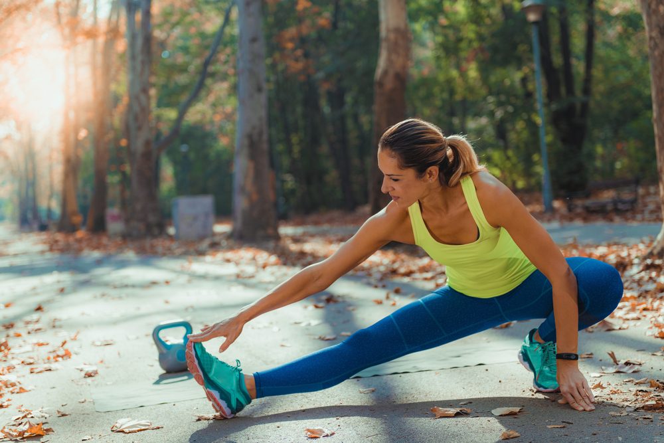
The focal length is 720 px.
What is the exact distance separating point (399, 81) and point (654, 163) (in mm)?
12887

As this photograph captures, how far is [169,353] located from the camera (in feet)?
16.7

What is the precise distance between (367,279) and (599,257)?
301 centimetres

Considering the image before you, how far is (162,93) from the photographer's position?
116 ft

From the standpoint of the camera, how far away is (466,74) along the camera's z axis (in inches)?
1172

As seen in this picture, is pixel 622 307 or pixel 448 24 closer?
pixel 622 307

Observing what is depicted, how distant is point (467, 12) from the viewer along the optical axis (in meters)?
24.9

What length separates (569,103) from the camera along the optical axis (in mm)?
21922

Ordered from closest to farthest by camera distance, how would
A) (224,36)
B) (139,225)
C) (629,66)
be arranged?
(139,225) < (629,66) < (224,36)

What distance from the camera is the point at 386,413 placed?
3.66 m

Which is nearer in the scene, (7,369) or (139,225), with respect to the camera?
(7,369)

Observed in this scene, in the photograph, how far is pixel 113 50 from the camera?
98.8 ft

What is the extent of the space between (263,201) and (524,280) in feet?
43.1

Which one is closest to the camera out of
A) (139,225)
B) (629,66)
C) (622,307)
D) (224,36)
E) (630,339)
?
(630,339)

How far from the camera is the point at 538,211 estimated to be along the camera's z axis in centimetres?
1947

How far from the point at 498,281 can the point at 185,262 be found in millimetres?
11715

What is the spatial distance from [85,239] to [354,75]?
12.1 meters

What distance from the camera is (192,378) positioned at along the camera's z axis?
496cm

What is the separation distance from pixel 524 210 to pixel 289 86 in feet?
103

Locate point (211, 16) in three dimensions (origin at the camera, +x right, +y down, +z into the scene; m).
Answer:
(-5.90, -10.02, 35.22)

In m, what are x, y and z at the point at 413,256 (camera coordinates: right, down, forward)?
(1.34, 0.57, 11.83)

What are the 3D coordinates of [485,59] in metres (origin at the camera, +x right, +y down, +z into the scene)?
(4.84, -5.12, 22.73)

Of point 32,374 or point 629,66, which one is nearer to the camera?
point 32,374
